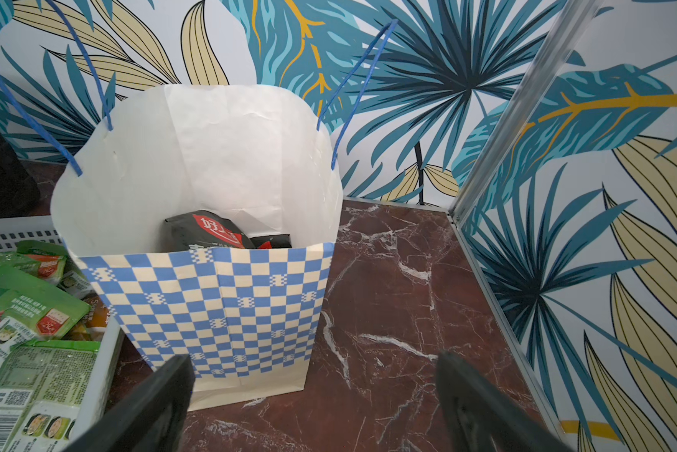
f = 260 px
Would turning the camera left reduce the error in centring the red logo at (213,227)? Yes.
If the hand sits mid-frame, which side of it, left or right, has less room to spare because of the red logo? Left.
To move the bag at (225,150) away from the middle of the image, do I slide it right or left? Left.
